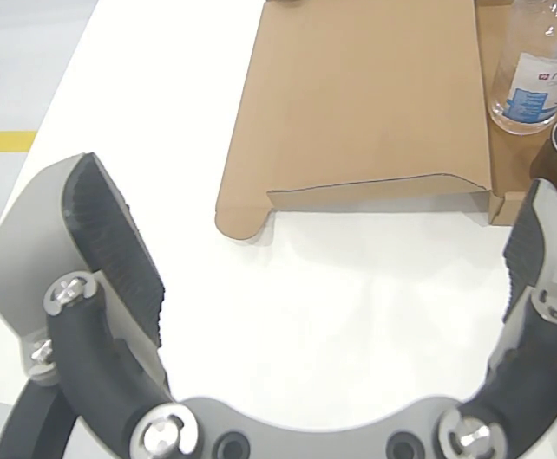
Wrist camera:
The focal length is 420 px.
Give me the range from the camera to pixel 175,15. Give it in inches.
22.5 inches

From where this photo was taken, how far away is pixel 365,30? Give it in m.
0.439 metres

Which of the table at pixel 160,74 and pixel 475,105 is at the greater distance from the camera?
the table at pixel 160,74

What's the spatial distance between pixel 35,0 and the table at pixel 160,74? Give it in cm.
213.2 centimetres

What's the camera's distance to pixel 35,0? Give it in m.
2.065 metres

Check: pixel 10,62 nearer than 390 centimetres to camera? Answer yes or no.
yes

